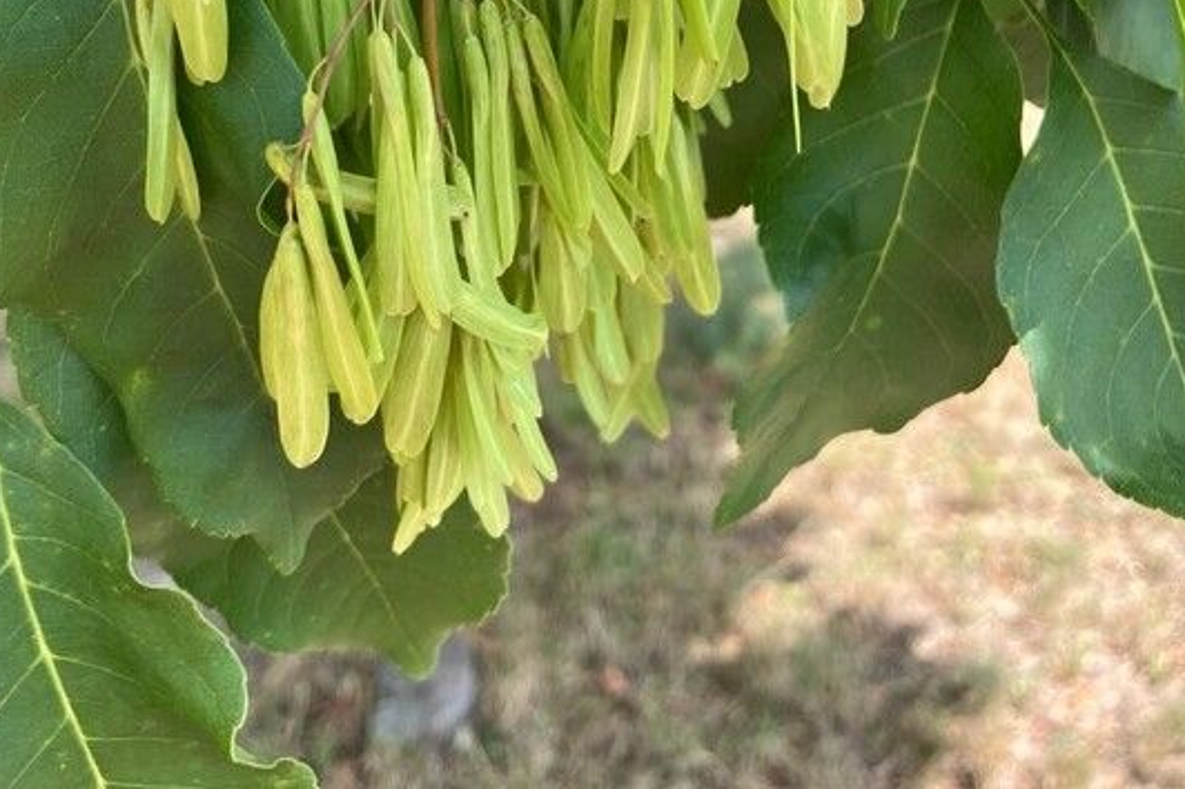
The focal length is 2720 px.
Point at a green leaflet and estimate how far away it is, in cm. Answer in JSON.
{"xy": [105, 241], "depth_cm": 43.7}
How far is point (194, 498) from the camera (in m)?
0.45
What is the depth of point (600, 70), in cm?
40.4
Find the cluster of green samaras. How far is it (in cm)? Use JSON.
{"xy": [535, 148], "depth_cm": 41.2}
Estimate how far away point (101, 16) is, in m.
0.43
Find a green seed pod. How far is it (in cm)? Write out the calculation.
Pixel: (295, 355)
Endpoints: (283, 230), (306, 466)
Size in pixels = √((306 - 283)² + (466 - 230)²) = 237 px
Actual size ≈ 3.5 cm
Distance = focal length · actual size / size in pixels = 2720 · 3.5 / 237 = 40.2 cm
